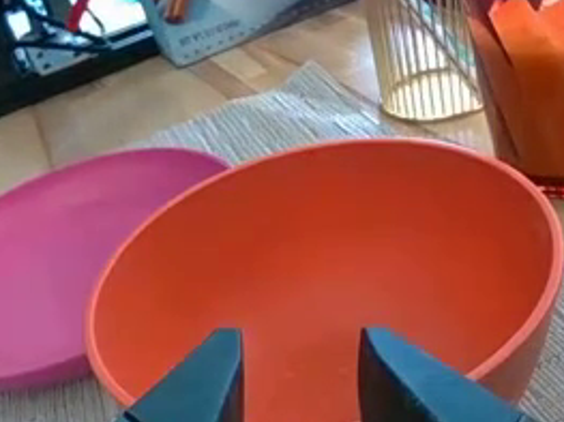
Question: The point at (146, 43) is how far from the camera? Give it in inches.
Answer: Roughly 27.6 in.

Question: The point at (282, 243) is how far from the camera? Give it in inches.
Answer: Roughly 11.8 in.

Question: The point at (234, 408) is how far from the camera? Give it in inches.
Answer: Roughly 3.3 in.

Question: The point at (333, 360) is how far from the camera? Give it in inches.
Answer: Roughly 10.7 in.

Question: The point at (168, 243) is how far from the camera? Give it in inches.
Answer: Roughly 10.8 in.

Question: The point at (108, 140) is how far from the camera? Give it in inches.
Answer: Roughly 21.7 in.

